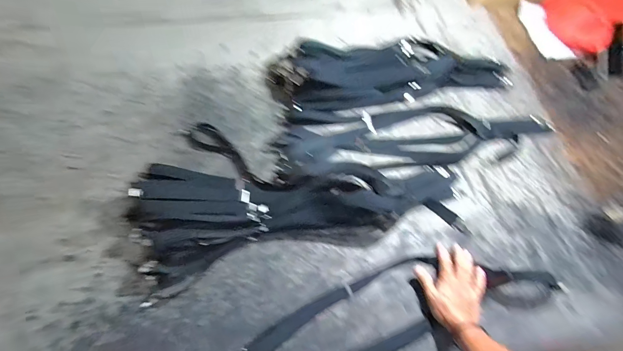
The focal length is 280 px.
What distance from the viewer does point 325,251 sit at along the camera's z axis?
1.968ft

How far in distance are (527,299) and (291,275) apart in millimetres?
480

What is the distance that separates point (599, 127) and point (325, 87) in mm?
750

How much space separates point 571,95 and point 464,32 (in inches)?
13.94

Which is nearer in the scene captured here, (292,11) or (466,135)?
(466,135)

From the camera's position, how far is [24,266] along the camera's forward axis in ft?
1.871

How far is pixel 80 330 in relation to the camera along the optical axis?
507mm

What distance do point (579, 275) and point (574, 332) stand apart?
0.120m

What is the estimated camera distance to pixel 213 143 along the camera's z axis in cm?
69.0

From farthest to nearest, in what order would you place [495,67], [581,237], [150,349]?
1. [495,67]
2. [581,237]
3. [150,349]

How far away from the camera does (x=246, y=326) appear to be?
0.526m

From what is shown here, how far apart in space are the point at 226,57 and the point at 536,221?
904 mm

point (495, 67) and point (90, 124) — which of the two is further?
point (495, 67)

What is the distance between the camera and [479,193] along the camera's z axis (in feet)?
2.199

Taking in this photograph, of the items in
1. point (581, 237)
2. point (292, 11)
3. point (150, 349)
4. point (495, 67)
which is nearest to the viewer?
point (150, 349)

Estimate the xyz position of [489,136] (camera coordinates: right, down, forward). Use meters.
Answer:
(0.457, -0.100, 0.726)

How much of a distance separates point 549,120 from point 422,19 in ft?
1.571

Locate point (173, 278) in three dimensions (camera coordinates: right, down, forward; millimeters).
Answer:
(-270, 202, 553)

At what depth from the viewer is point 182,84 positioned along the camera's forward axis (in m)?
0.768

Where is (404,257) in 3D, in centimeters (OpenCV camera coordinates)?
(19.8, 17.4, 60.4)

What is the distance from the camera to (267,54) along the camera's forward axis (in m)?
0.825

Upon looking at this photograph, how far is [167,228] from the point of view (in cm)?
56.2
